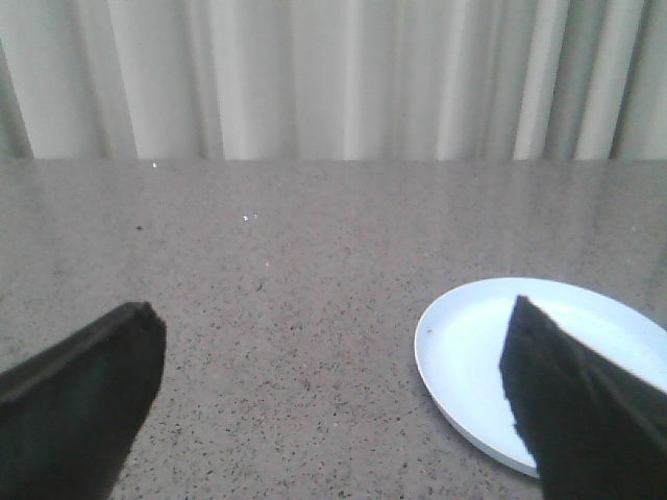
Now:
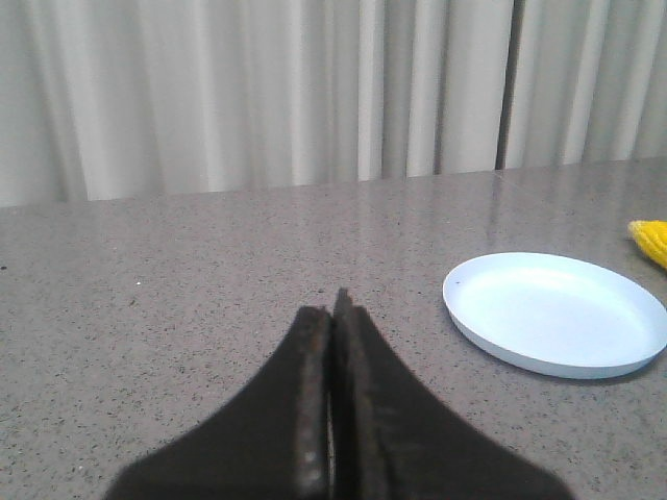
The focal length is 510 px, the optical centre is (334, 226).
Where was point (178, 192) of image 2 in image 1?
[312, 156]
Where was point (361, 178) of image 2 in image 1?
[517, 156]
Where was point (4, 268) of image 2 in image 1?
[139, 228]
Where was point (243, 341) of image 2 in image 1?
[376, 359]
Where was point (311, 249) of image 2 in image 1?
[457, 245]
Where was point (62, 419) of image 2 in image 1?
[179, 427]
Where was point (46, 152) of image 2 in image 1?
[187, 106]
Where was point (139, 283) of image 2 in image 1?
[267, 264]
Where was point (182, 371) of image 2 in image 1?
[308, 388]
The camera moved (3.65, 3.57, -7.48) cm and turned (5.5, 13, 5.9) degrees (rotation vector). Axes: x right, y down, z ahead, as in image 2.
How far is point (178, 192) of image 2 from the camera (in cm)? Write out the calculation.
Match in image 1: (312, 156)
Lens distortion: small
Without the rotation = (312, 156) rotated by (-5.5, -13, -5.9) degrees = (189, 213)
Disparity in y = 213 − 192 = 21 px
Pixels from centre = 213 − 226 = -13 px
Depth = (focal length × move down − pixels from centre × move ahead) / disparity = (510 × 3.57 − (-13) × (-7.48)) / 21 = (1820.7 − 97.24) / 21 = 1723.46 / 21 = 82.1 cm
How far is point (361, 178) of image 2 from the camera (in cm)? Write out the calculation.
Match in image 1: (517, 156)
Lens distortion: small
Without the rotation = (517, 156) rotated by (-5.5, -13, -5.9) degrees = (388, 196)
Disparity in x = 388 − 361 = 27 px
Pixels from centre = 388 − 334 = 54 px
Depth = (focal length × move right − pixels from centre × move ahead) / disparity = (510 × 3.65 − 54 × (-7.48)) / 27 = (1861.5 − (-403.92)) / 27 = 2265.42 / 27 = 83.9 cm
